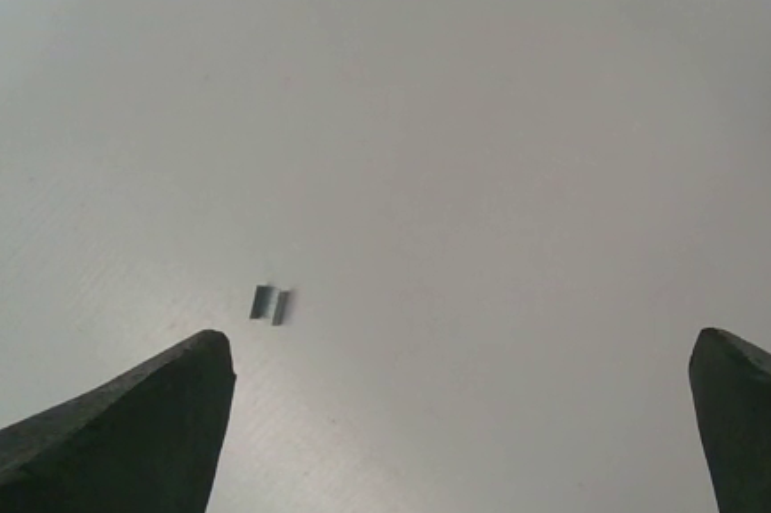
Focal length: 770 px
**Question:** Exercise: find the lateral displacement from the fingertips to the staples at (271,301). Roughly is fine.
**Answer:** Left by 9cm.

**Question:** Give the along-axis distance from the fingertip plane to the staples at (271,301). Roughly is fine.
**Answer:** 13cm.

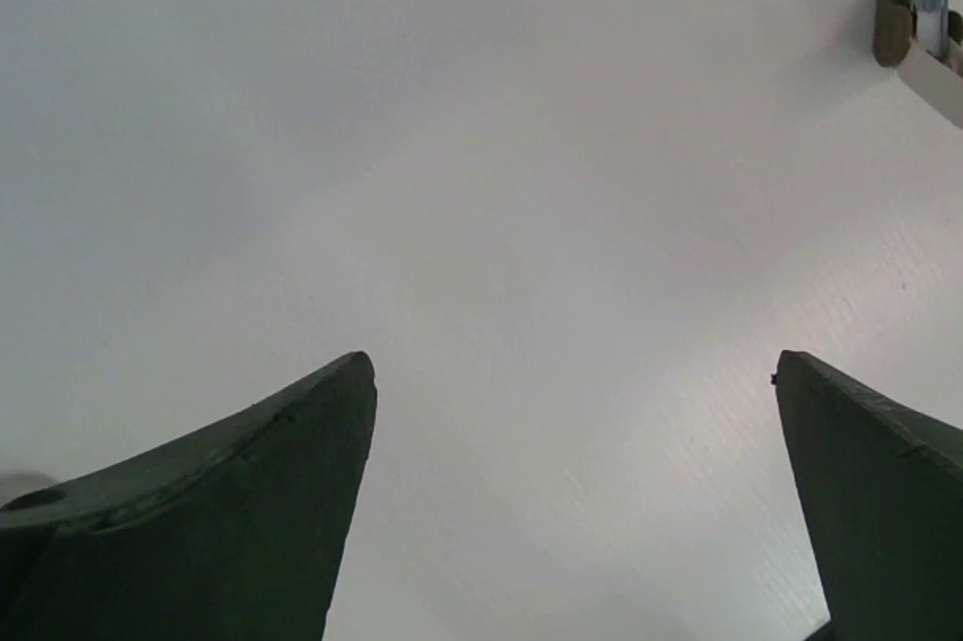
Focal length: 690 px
**Question:** Exercise: find the lateral displacement from the fingertips to the stapler at (930,23). Roughly is fine.
**Answer:** Right by 15cm.

**Question:** Give the along-axis distance from the fingertip plane to the stapler at (930,23). Roughly is fine.
**Answer:** 19cm.

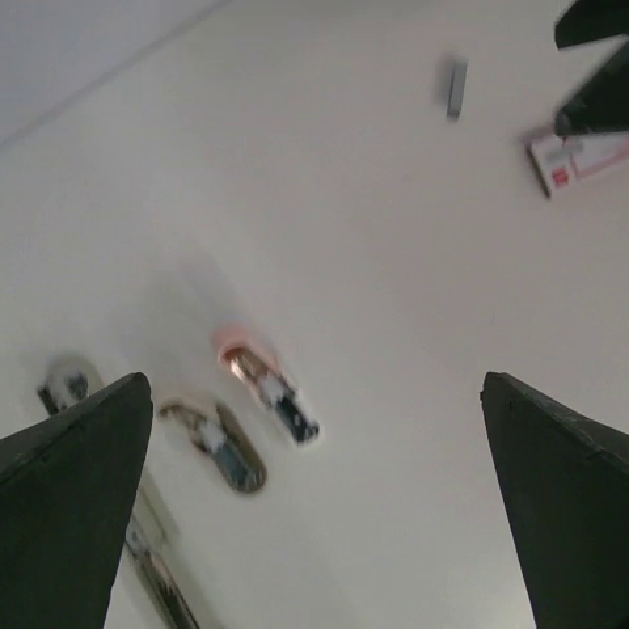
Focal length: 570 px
**Question:** Exercise: find the lateral displacement from the fingertips to the small red-and-white box at (583,157). Roughly is fine.
**Answer:** Right by 18cm.

**Question:** Give the along-axis distance from the fingertip plane to the small red-and-white box at (583,157). Roughly is fine.
**Answer:** 24cm.

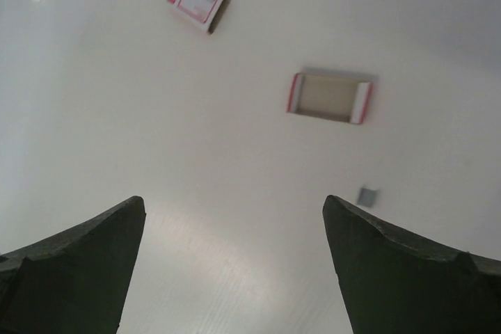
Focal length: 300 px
**Question:** Exercise: find the lateral displacement from the fingertips to the open tray at (330,97). Roughly is fine.
**Answer:** Right by 9cm.

**Question:** Give the along-axis distance from the fingertip plane to the open tray at (330,97). Roughly is fine.
**Answer:** 14cm.

